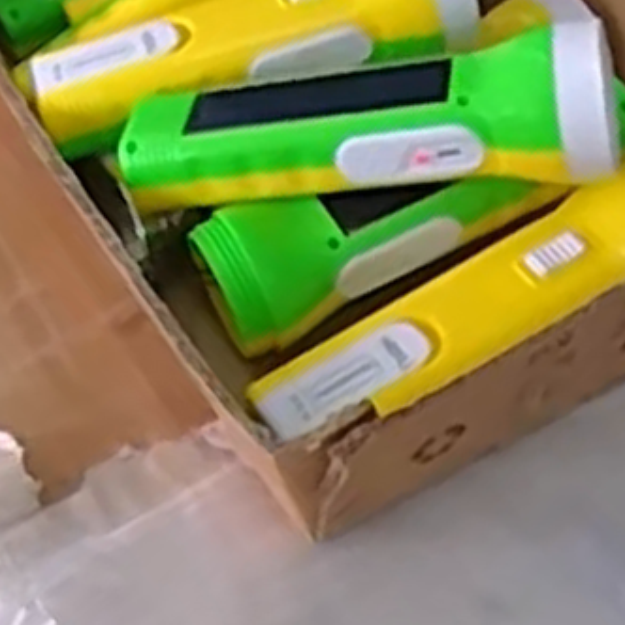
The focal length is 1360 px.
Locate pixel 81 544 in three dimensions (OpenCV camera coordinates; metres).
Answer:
(-0.075, 0.075, 0.445)

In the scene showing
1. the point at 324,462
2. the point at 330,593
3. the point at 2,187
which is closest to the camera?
the point at 324,462

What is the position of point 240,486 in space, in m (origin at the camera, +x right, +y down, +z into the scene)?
(-0.024, 0.058, 0.461)

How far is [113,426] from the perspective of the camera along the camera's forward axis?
47.4cm

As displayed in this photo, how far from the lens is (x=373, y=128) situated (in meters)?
0.441

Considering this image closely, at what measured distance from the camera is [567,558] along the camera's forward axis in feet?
1.450

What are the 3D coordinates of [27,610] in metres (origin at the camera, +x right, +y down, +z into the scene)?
(-0.088, 0.091, 0.424)

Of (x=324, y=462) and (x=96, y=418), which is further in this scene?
(x=96, y=418)

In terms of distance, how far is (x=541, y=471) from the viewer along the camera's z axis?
45.9 cm

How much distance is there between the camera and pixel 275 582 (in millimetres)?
440

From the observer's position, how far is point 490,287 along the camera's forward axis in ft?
1.479

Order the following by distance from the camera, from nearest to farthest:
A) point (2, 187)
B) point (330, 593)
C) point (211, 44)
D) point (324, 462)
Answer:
point (324, 462)
point (330, 593)
point (211, 44)
point (2, 187)

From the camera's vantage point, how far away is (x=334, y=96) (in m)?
0.455

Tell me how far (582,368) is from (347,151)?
103 millimetres

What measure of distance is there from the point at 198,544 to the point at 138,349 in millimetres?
83

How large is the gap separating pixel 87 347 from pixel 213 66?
0.372 feet

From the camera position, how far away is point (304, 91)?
1.506 feet

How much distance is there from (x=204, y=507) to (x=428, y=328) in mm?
95

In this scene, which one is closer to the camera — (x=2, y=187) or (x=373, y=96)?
(x=373, y=96)

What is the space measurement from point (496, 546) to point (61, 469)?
5.73 inches

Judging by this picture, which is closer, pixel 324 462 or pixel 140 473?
pixel 324 462

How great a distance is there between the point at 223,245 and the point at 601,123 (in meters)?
0.132

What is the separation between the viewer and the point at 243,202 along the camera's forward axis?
0.464 metres
